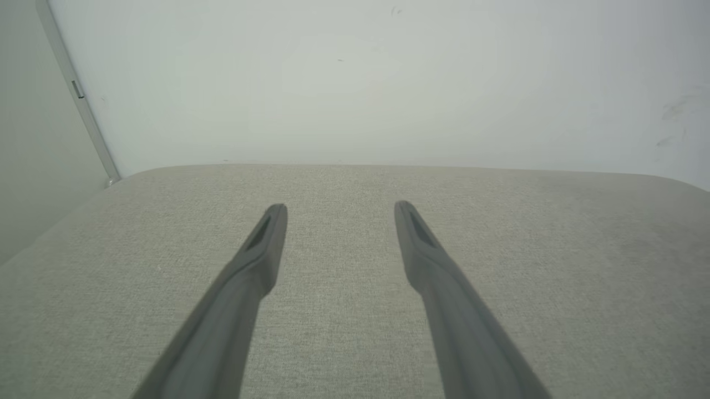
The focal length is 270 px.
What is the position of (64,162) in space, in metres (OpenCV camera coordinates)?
(-0.609, -0.056, 0.546)

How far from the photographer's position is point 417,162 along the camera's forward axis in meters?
0.674

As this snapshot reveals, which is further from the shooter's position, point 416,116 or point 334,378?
point 416,116

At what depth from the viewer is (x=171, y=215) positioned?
336 millimetres

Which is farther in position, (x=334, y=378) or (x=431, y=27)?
(x=431, y=27)

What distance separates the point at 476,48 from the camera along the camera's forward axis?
1.814ft

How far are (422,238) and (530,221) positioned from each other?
32.1 centimetres

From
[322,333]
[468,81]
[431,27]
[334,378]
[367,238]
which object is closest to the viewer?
[334,378]

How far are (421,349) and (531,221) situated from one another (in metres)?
0.232

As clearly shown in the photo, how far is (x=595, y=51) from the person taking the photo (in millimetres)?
560

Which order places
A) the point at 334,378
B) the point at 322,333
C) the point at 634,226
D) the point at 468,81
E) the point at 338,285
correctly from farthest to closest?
the point at 468,81 > the point at 634,226 > the point at 338,285 > the point at 322,333 > the point at 334,378

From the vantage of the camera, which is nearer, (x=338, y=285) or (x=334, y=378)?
(x=334, y=378)

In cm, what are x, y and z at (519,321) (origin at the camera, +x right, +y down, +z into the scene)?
(13.8, 11.0, 22.2)

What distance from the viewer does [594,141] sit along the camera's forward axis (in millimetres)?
663

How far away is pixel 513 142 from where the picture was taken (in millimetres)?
658

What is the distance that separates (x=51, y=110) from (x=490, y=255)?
2.675 feet

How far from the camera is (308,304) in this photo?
0.750 ft

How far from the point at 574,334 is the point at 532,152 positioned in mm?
574

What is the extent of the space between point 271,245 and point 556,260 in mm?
315

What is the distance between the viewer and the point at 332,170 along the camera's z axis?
465 mm

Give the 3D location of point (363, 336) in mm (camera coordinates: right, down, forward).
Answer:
(8, 114, 209)

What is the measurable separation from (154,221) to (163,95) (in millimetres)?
403

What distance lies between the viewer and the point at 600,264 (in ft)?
0.908
